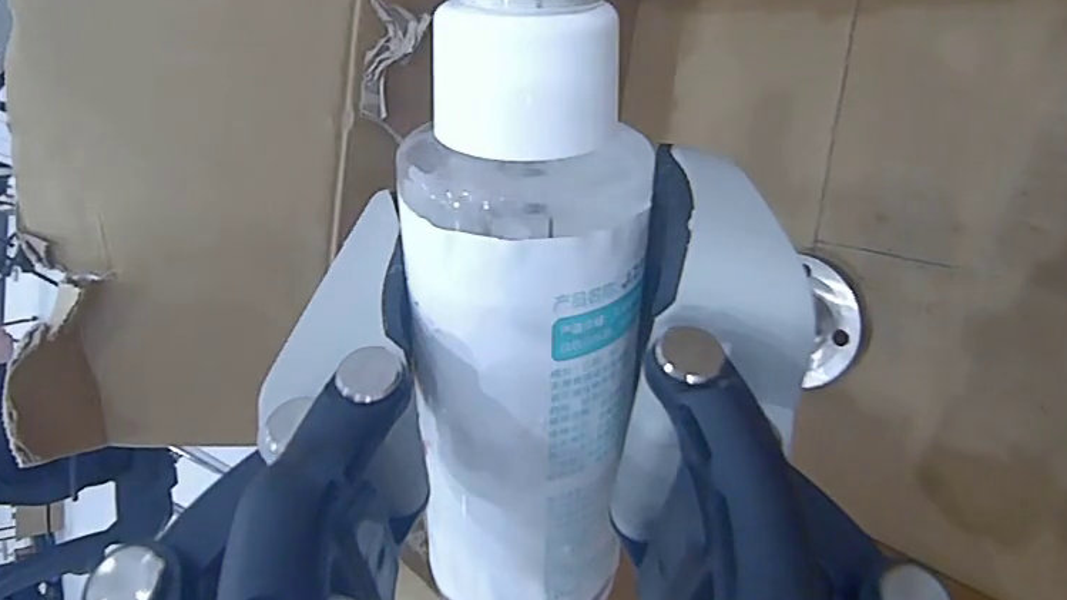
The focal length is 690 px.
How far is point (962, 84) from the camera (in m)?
0.238
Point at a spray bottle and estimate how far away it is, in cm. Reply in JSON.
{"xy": [527, 185], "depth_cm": 9.5}
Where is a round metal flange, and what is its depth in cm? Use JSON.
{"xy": [844, 331], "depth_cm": 26.3}
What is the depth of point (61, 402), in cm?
24.8
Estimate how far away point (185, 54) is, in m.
0.252
